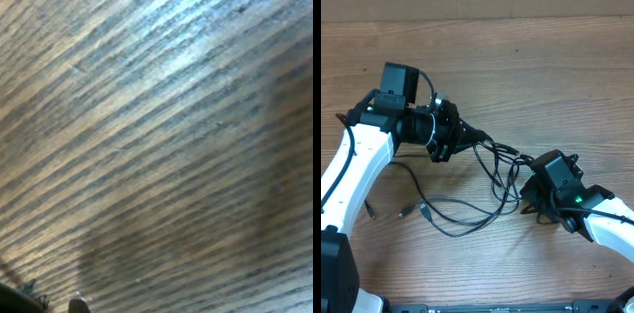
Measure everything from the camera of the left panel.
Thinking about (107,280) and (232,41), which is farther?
(107,280)

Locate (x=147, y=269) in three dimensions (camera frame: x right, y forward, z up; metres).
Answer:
(-0.003, 0.113, -0.031)

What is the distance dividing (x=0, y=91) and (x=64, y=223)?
4.2 cm

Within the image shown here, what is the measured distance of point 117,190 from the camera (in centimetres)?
10.9

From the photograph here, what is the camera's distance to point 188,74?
3.84 inches

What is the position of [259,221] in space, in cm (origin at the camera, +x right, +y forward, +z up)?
(2.3, 10.2, -1.5)

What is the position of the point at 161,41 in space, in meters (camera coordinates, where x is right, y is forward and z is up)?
(0.001, 0.097, 0.026)

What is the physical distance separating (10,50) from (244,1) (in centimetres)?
5.9

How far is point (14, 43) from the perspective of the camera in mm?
106

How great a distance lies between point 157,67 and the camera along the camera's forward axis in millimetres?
99

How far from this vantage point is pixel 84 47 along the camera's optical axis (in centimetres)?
10.2

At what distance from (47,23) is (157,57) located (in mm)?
30

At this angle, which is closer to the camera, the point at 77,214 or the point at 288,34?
the point at 288,34

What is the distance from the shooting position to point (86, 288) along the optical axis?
120mm

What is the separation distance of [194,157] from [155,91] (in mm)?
18

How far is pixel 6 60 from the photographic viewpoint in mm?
108

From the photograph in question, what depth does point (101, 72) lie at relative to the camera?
0.102 meters

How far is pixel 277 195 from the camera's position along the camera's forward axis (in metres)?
0.099

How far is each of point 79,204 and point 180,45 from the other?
0.049 metres

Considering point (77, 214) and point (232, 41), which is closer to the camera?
point (232, 41)
